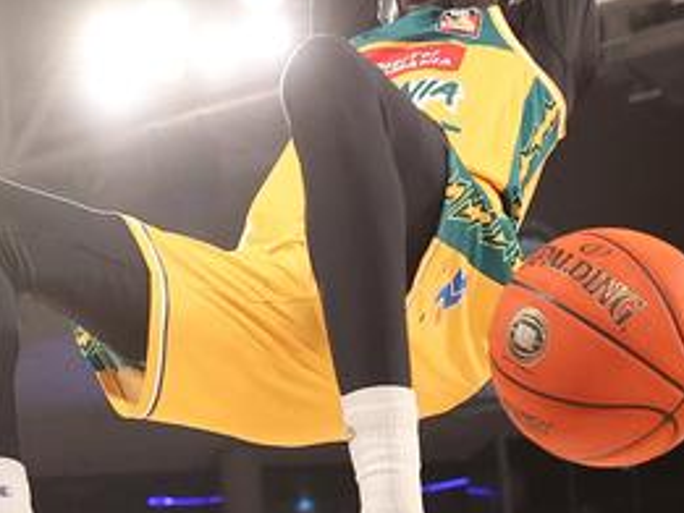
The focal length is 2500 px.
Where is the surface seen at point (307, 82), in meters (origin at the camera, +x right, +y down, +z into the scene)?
(-0.05, -0.27, 3.91)

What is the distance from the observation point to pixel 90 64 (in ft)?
44.9

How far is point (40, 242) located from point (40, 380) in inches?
547

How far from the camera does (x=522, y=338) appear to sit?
4248 mm

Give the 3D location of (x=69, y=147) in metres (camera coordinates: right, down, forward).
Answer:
(-1.50, -0.60, 13.72)

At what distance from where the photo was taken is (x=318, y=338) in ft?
14.0

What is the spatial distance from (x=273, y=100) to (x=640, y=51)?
6.31 ft

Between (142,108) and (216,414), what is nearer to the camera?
(216,414)

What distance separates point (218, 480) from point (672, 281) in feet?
55.2

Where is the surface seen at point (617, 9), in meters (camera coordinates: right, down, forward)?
(1.37, -1.24, 12.54)

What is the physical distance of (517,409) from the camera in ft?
14.2

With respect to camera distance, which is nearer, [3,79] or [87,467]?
[3,79]

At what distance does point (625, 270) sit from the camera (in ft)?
14.0

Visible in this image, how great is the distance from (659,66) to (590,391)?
9948mm

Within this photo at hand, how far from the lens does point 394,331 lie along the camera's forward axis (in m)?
3.86

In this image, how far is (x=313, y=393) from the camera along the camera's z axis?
4.33 metres

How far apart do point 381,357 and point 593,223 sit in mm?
13947

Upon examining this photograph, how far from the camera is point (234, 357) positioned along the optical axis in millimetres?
4191

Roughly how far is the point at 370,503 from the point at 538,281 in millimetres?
628

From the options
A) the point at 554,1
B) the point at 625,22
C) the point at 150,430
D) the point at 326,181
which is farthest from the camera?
the point at 150,430

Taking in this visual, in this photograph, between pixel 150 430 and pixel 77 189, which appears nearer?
pixel 77 189

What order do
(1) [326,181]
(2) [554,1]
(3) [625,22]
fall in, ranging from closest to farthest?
(1) [326,181] < (2) [554,1] < (3) [625,22]

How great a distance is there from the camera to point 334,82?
12.8ft
